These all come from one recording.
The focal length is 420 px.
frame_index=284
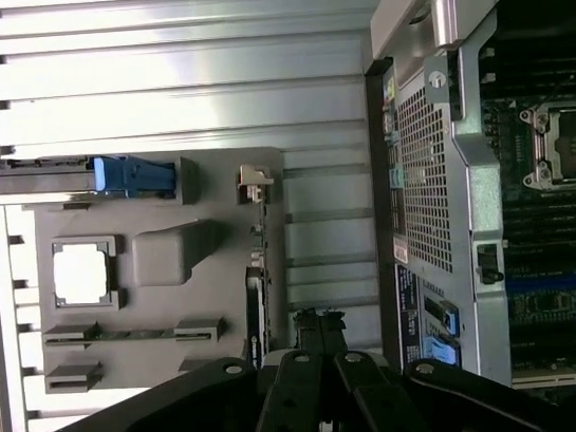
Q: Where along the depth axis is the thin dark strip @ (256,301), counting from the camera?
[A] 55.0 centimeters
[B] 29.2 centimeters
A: B
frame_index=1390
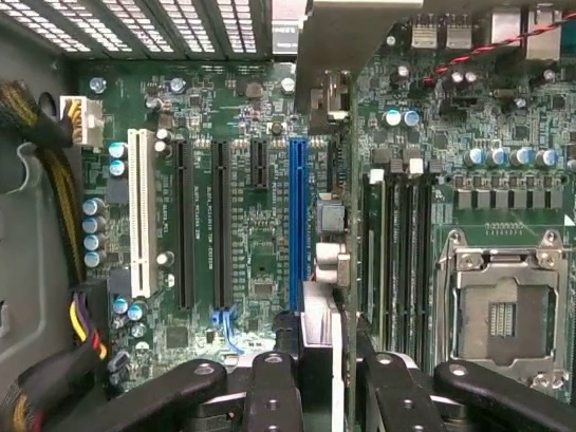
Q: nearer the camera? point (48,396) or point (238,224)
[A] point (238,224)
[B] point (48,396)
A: B
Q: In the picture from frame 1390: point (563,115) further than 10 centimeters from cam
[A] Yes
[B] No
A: A
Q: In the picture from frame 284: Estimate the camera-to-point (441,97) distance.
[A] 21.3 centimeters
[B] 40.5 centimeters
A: A
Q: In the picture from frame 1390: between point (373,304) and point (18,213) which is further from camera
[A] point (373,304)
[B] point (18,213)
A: A
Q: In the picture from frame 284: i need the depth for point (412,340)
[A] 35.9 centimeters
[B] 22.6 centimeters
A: A
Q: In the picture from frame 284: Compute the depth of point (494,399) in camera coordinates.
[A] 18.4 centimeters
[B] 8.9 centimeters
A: B
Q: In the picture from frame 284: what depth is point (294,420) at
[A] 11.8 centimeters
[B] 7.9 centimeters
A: B
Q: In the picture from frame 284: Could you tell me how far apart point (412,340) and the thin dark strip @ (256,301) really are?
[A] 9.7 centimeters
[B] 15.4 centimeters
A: B
